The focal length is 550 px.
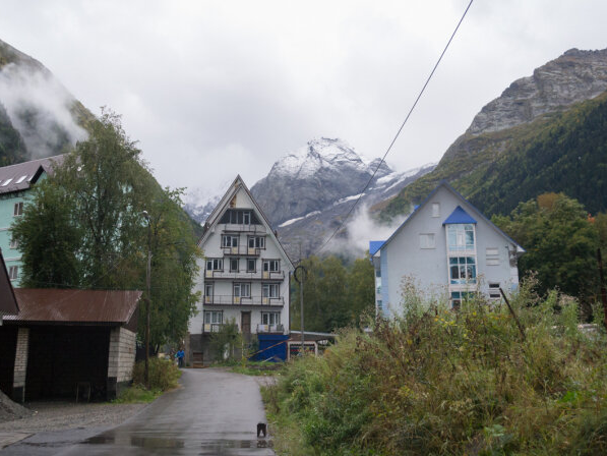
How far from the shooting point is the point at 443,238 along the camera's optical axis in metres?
41.5

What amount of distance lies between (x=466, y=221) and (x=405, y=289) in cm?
3137

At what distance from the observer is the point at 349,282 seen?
67.8 m

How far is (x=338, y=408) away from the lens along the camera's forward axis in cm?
924

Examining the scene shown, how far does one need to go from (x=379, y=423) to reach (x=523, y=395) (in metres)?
2.17

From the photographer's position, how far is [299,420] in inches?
494

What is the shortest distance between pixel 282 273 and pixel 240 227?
19.2 ft

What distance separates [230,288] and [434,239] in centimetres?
2028

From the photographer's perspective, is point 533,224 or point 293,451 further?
point 533,224

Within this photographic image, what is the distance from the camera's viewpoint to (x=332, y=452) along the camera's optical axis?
833cm

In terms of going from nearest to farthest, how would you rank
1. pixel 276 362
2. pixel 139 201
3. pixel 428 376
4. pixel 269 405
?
pixel 428 376
pixel 269 405
pixel 139 201
pixel 276 362

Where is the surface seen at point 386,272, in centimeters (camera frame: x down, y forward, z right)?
(330, 4143, 620)

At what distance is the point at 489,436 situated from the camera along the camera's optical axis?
6043mm

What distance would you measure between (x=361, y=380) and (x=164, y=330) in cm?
2309

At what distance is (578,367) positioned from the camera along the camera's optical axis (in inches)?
267

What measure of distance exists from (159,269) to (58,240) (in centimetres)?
517

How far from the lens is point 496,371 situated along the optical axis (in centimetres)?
723

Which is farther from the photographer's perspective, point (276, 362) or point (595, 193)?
point (595, 193)

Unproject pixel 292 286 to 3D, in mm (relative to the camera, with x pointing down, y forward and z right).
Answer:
(8035, 75866, -1561)

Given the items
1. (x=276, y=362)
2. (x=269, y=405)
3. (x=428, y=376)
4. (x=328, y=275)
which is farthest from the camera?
(x=328, y=275)

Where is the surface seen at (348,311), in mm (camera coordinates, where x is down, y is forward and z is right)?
(9664, 63845, 5126)

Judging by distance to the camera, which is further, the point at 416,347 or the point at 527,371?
the point at 416,347

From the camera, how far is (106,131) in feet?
95.8
